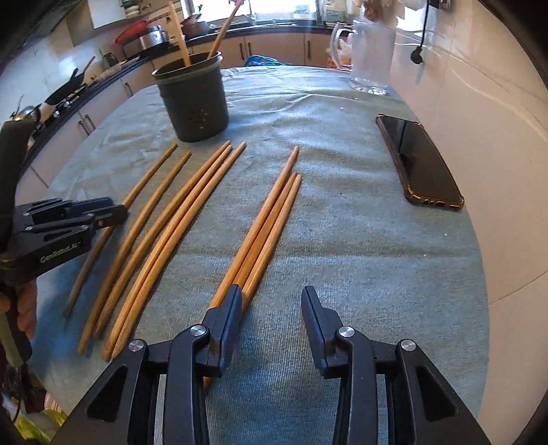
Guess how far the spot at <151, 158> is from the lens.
22.4 cm

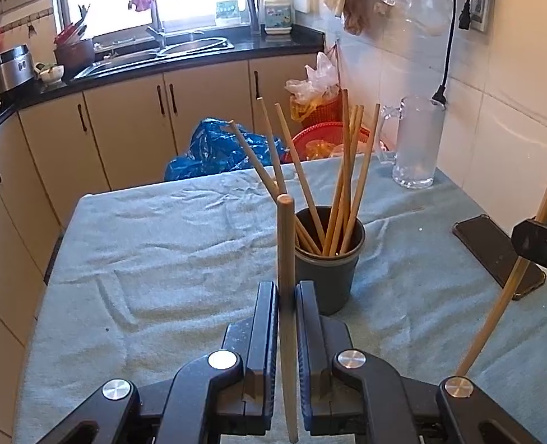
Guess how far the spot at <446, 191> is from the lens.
56.8 cm

